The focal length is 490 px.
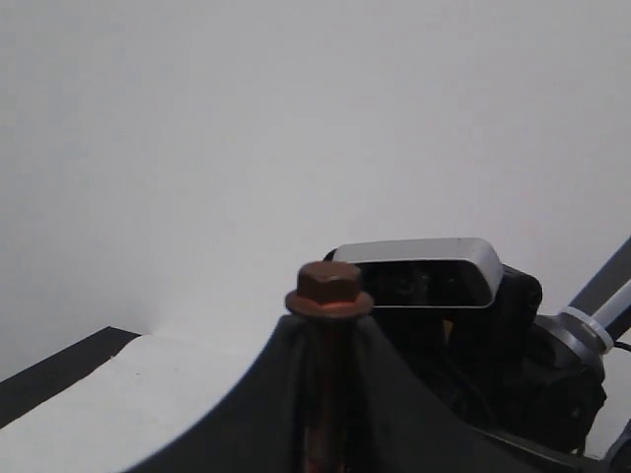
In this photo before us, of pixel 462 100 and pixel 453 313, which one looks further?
pixel 462 100

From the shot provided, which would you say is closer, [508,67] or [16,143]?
[508,67]

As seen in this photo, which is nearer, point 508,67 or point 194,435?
point 194,435

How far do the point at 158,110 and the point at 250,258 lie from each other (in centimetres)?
25.4

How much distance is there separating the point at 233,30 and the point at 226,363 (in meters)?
0.493

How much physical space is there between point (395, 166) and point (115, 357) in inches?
19.42

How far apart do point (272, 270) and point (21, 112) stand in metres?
0.453

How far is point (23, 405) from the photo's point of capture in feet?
1.897

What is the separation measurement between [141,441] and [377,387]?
21.95 inches

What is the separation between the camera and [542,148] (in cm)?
61.4

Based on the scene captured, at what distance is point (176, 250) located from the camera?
2.480ft

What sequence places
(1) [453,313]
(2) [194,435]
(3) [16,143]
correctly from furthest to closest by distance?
(3) [16,143] → (1) [453,313] → (2) [194,435]

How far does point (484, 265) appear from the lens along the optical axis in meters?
0.195

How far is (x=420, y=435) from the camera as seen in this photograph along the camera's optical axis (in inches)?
2.75

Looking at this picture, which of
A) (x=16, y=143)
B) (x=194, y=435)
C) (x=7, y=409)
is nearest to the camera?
(x=194, y=435)

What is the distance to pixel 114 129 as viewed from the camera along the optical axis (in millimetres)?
729

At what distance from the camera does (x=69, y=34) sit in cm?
70.5

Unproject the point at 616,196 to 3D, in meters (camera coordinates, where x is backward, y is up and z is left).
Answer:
(-0.610, 0.023, -0.372)

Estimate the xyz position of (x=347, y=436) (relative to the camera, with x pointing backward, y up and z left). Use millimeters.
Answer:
(-111, -50, -7)

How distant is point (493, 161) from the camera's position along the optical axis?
0.630 m

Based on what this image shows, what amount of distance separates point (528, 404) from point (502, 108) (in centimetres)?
44.9

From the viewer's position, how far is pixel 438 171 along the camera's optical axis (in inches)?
25.48

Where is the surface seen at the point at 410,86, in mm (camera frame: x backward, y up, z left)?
(-630, 167, -122)
